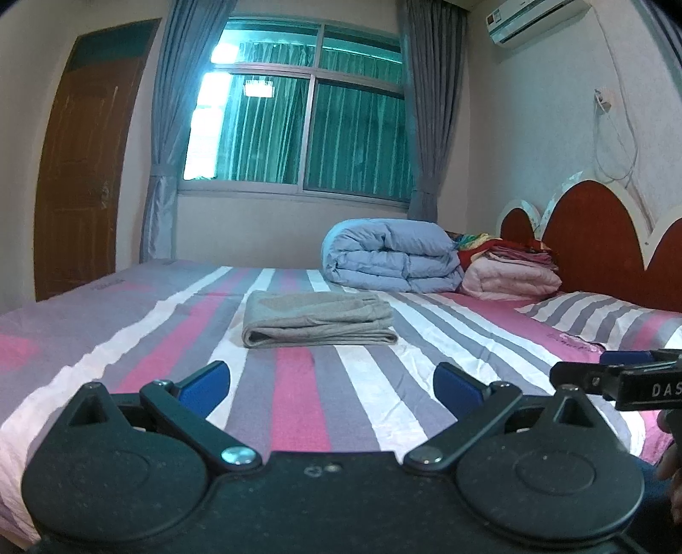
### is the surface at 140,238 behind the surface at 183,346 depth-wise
yes

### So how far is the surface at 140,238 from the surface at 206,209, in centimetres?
approx 44 centimeters

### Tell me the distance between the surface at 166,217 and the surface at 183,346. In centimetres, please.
They're about 144 centimeters apart.

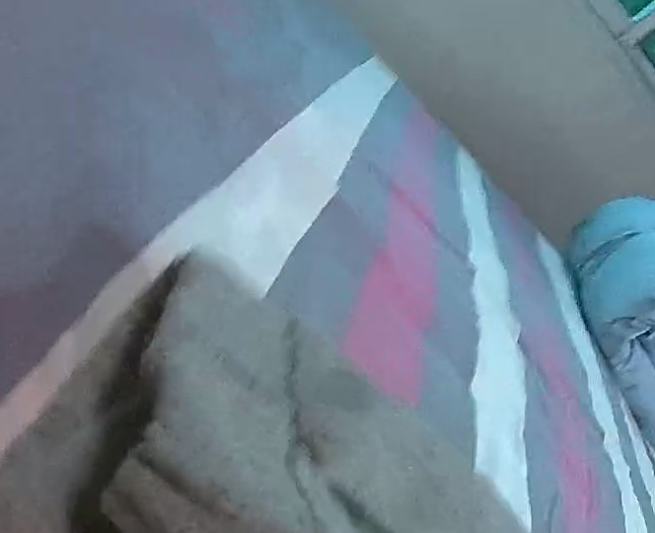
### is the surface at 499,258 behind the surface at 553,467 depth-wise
yes

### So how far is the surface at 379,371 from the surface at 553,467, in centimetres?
approx 20 centimeters

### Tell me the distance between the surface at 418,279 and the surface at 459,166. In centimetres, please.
They're about 59 centimeters apart.

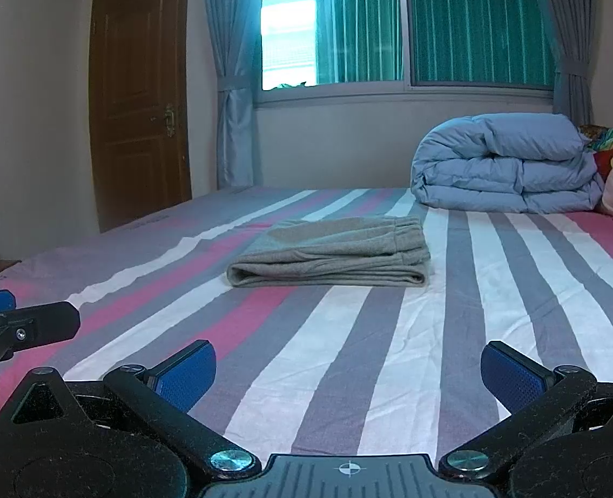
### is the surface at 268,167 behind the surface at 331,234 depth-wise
yes

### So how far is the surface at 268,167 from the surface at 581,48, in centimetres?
approx 169 centimeters

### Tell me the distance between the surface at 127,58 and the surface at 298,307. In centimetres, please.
They're about 226 centimeters apart.

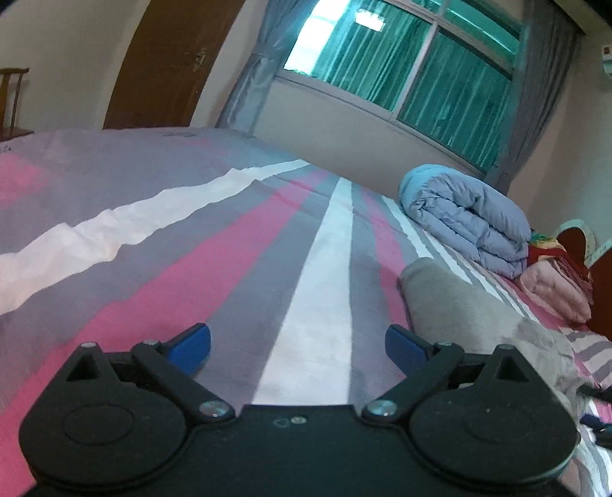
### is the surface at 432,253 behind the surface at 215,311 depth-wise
yes

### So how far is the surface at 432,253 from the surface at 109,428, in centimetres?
approx 68 centimeters

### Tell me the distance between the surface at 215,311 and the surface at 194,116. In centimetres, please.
They're about 175 centimeters apart.

